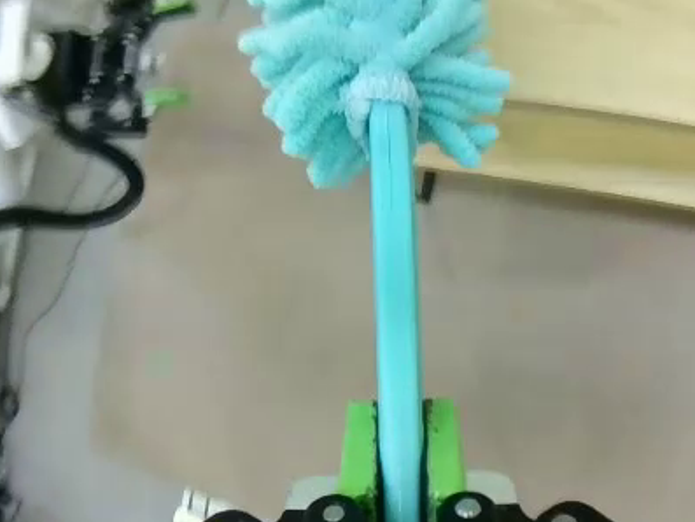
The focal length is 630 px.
From the lens, pixel (93, 174) is about 194.4cm away.
In this photo, of pixel (11, 81) and pixel (443, 53), the one closer to the camera is pixel (443, 53).
Looking through the camera, pixel (333, 148) is about 15.4cm away.
